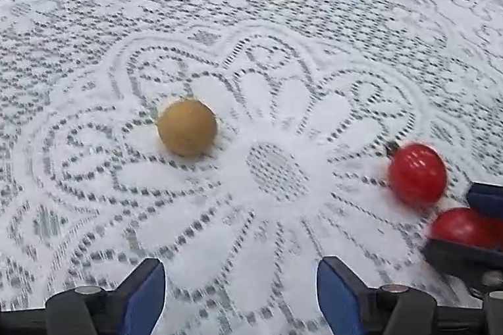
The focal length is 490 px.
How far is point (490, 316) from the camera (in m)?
0.084
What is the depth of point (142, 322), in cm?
11.5
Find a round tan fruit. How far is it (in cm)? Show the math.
Location: (187, 126)
Edge pixels: (177, 100), (199, 157)
Apparent size = √((199 − 177)² + (157 − 100)²) = 61 px
Real size ≈ 2.8 cm
Distance = focal length × real size ÷ apparent size = 490 × 2.8 ÷ 61 = 22.5 cm
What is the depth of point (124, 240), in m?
0.199
